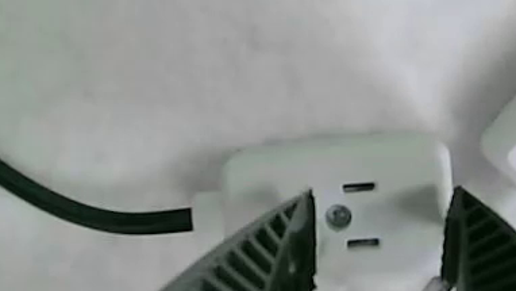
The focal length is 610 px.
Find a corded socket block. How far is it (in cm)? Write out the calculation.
Pixel: (382, 187)
Edges: (332, 138), (342, 276)
Span in the image = √((342 − 332)² + (276 − 138)²) = 138 px
Actual span ≈ 2.8 cm
Depth = focal length × actual span ÷ span in the image = 610 × 2.8 ÷ 138 = 12.4 cm
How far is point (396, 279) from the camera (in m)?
0.13
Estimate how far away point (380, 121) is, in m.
0.14
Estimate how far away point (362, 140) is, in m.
0.13
